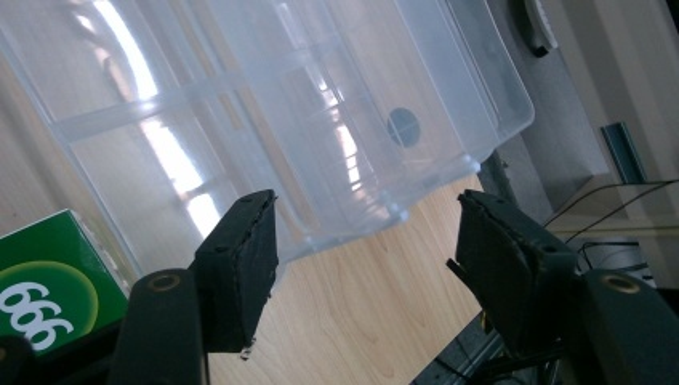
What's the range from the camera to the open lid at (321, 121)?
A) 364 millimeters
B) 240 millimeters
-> A)
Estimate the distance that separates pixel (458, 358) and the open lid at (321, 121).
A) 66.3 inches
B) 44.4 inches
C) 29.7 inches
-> B)
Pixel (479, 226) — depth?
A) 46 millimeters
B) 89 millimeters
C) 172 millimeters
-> B)
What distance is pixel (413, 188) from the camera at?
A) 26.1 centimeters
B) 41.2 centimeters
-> B)
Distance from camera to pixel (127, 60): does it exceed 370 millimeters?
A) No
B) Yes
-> A)
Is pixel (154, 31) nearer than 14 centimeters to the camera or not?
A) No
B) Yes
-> A)
